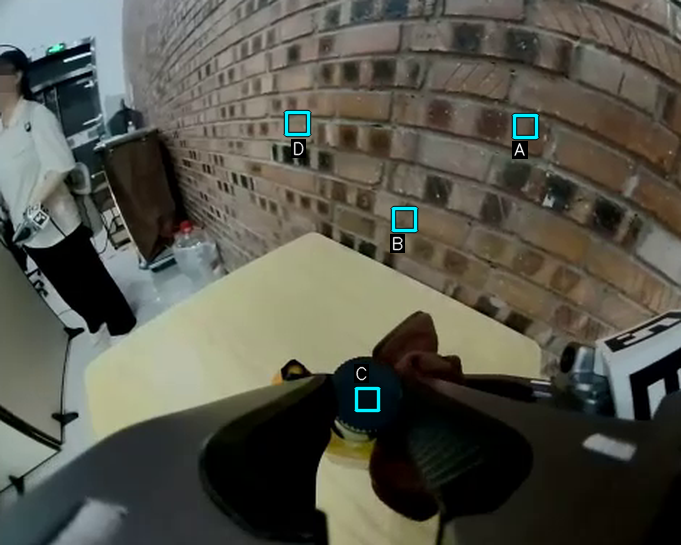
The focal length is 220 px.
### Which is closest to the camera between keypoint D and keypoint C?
Keypoint C

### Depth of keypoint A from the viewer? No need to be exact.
Around 0.20 meters

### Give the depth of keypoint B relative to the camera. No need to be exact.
Around 0.41 meters

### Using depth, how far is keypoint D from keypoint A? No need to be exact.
Around 0.46 meters

